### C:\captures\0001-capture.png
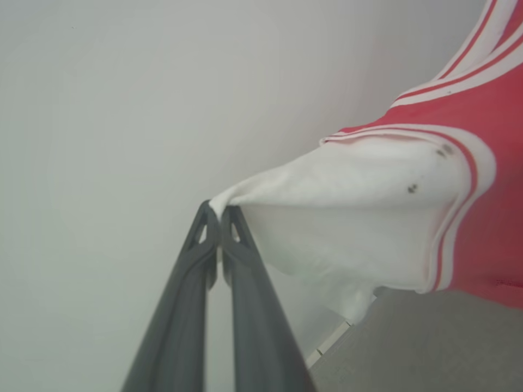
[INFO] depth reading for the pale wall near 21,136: 29.8 cm
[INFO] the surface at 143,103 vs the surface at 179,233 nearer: the surface at 143,103
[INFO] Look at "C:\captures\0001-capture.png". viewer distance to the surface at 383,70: 41.9 cm
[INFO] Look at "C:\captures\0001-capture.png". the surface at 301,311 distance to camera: 50.8 cm
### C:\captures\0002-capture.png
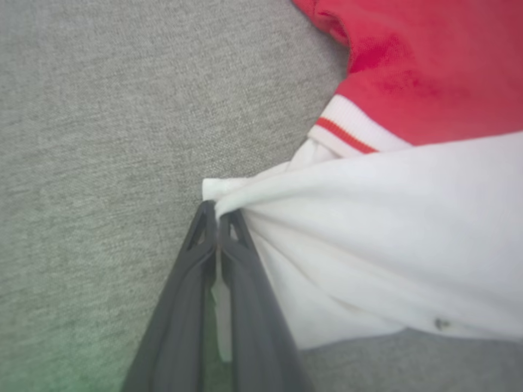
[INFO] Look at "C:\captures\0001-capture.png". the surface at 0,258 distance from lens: 32.3 cm
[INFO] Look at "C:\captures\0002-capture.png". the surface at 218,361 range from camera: 8.3 cm
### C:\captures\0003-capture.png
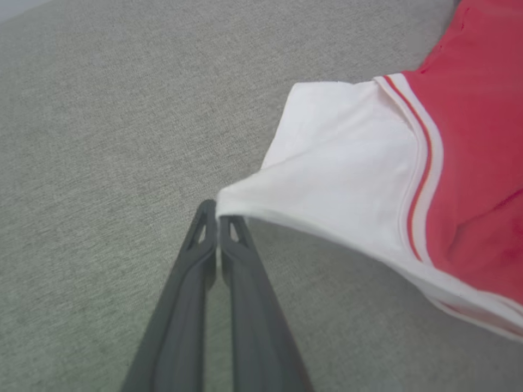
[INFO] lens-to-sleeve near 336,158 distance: 14.2 cm
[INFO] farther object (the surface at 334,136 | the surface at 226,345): the surface at 334,136
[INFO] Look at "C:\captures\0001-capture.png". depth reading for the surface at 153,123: 34.4 cm
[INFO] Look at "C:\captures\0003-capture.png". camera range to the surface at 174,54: 19.0 cm
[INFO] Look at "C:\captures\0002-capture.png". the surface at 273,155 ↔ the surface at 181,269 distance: 5.1 cm
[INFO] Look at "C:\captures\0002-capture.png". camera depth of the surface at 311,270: 8.8 cm
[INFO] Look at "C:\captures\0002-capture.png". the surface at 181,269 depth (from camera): 7.0 cm
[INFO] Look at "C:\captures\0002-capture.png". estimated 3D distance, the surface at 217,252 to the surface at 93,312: 4.5 cm
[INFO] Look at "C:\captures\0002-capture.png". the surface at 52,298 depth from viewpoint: 8.0 cm
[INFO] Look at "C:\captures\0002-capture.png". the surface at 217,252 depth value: 8.1 cm
